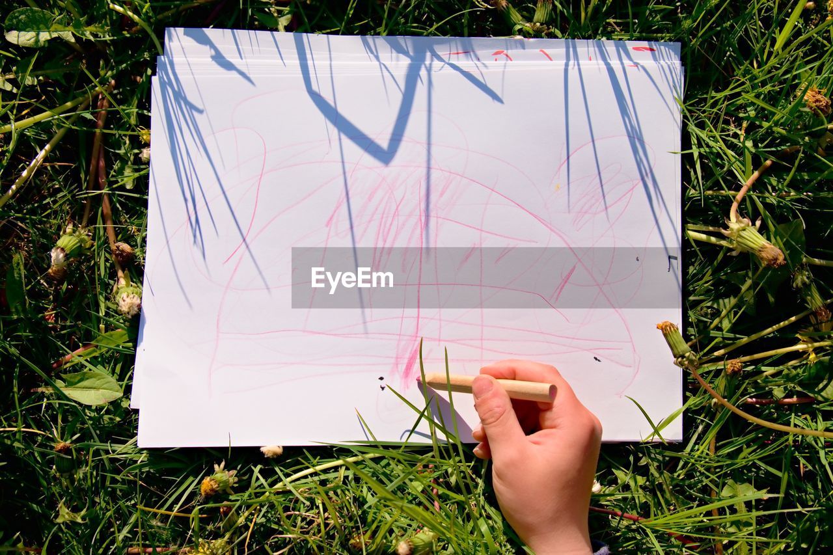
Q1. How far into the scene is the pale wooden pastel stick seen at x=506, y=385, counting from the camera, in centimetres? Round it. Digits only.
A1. 34

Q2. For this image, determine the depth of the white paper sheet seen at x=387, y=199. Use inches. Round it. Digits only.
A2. 15

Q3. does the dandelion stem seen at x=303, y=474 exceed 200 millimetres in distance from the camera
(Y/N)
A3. Y

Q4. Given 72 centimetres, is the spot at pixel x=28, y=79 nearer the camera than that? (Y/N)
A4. Y

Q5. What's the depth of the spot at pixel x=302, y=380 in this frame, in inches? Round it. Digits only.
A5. 15

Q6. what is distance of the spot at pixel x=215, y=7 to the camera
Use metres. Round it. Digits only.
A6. 0.38

